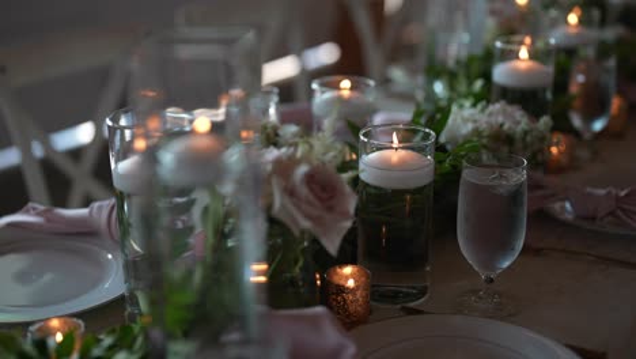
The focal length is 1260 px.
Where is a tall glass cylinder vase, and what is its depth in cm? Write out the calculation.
Position in the image: (133, 193)
Endpoints: (133, 112), (133, 321)
Span in the image = 321 - 112 = 209 px
True span ~ 22.4 cm
Distance = focal length * true span / span in the image = 1260 * 22.4 / 209 = 135.0 cm
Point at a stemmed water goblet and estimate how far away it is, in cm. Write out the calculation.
Position in the image: (491, 226)
Endpoints: (485, 316), (495, 154)
Span in the image = sqrt((495 - 485)**2 + (316 - 154)**2) = 162 px
True span ~ 17.9 cm
Distance = focal length * true span / span in the image = 1260 * 17.9 / 162 = 139.2 cm
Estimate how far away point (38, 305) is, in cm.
143.6
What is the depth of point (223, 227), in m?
1.207
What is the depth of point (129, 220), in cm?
136.7
